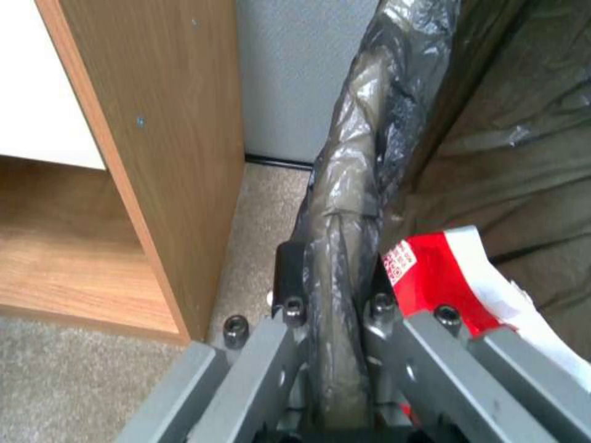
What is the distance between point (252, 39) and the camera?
0.472 meters

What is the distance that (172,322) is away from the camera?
38.4 centimetres

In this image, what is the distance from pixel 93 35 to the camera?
0.570 ft

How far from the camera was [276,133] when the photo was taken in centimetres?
58.2

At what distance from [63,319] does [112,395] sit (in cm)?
10.3

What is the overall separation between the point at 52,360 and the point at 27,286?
0.280ft

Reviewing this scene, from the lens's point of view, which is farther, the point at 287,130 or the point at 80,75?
the point at 287,130

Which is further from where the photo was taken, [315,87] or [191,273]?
[315,87]

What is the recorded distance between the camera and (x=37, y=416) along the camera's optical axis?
382 mm

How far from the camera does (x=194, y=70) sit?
1.059 ft

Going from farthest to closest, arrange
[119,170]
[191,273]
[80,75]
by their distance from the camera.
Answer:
[191,273], [119,170], [80,75]

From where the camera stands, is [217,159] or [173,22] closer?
[173,22]

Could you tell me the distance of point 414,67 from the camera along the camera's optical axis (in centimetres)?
13.2

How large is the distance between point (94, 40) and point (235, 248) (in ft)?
1.195

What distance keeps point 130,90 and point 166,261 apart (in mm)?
128

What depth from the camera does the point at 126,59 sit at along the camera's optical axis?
8.15 inches

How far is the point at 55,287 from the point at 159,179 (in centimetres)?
25.0

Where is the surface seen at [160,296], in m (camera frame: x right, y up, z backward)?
(-0.179, -0.074, -0.398)

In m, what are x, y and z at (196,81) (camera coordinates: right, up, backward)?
(-0.109, 0.117, -0.331)

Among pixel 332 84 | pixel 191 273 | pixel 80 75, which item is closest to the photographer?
pixel 80 75

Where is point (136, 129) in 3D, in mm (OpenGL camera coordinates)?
(-120, 53, -226)

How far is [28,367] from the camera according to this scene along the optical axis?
15.98 inches

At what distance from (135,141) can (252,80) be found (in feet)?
1.068
